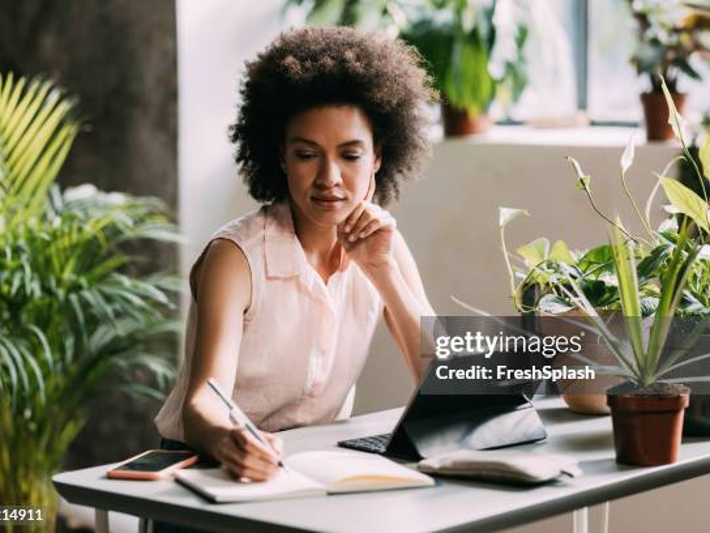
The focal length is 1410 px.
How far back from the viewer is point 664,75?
4.16 meters

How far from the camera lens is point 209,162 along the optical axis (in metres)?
4.78

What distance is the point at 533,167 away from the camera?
13.9 feet

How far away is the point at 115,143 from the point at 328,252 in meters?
2.07

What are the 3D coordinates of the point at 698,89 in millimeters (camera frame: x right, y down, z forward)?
(1083, -557, 4435)

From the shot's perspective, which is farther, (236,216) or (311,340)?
(236,216)

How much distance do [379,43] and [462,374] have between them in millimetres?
877

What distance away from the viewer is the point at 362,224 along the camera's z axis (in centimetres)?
289

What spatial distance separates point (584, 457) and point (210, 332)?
704 mm

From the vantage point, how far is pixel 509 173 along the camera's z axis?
14.1 ft

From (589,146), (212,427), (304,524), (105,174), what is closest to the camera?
(304,524)

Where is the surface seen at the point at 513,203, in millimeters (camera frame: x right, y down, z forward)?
(484, -193, 4295)

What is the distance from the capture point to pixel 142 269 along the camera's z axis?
15.9ft

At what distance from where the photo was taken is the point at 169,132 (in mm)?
4708

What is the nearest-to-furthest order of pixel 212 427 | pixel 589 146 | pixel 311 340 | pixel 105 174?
1. pixel 212 427
2. pixel 311 340
3. pixel 589 146
4. pixel 105 174

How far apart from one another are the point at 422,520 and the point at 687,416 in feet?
2.55

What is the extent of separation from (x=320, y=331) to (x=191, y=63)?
2057mm

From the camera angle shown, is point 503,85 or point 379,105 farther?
point 503,85

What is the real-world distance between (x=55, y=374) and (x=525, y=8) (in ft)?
6.06

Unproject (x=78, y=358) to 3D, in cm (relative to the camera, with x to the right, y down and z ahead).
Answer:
(-87, 29, 445)

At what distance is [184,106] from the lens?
4689 mm

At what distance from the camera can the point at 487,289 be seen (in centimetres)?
438

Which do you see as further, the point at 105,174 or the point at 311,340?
the point at 105,174
